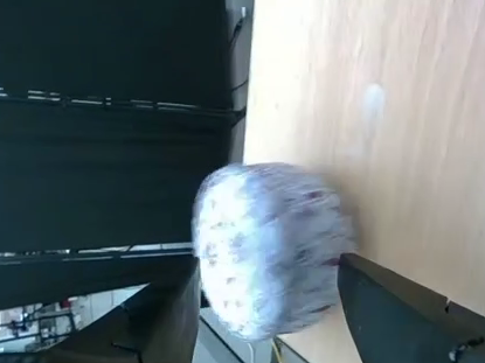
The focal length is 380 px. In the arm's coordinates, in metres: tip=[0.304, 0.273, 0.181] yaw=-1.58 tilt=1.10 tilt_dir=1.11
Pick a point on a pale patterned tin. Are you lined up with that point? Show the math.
Pale patterned tin: at (269, 263)
Where the gripper would land if lowered vertically: (281, 267)
Error right in the picture ≈ -0.002 m
Error up in the picture ≈ 0.001 m
Picture right, in the arm's axes = (cos(yaw), sin(yaw)) = (cos(-1.58), sin(-1.58)) = (-0.009, -1.000)
Picture up, in the arm's axes = (-sin(yaw), cos(yaw)) = (1.000, -0.009)
Move = error right × picture right + error up × picture up = -0.002 × (-0.009, -1.000) + 0.001 × (1.000, -0.009) = (0.001, 0.002) m
New position = tip + move = (0.304, 0.273) + (0.001, 0.002) = (0.305, 0.275) m
Length of the move = √(0.001² + 0.002²) = 0.002 m
Lined up (within 0.02 m)? 0.002 < 0.02, so yes
